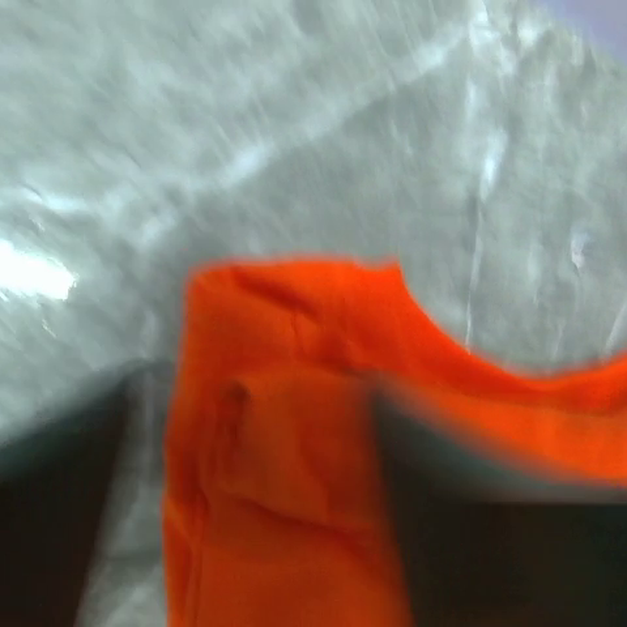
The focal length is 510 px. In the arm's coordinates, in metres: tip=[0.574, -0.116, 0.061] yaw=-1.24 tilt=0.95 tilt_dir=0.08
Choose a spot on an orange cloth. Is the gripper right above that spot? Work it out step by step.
Orange cloth: at (278, 534)
Where the gripper would land: (237, 373)
Offset right in the image: about 0.014 m
Offset up in the image: about -0.051 m
Image right, in the arm's axes = (cos(yaw), sin(yaw)) = (cos(-1.24), sin(-1.24)) = (0.325, -0.946)
Image up, in the arm's axes = (-sin(yaw), cos(yaw)) = (0.946, 0.325)
Move = offset right * image right + offset up * image up = 0.014 * (0.325, -0.946) + (-0.051) * (0.946, 0.325) = (-0.044, -0.030) m
New position = tip + move = (0.574, -0.116) + (-0.044, -0.030) = (0.530, -0.146) m
Distance to move = sqrt((-0.044)^2 + (-0.030)^2) = 0.053 m
Lined up (within 0.02 m)? 0.053 >= 0.02, so no
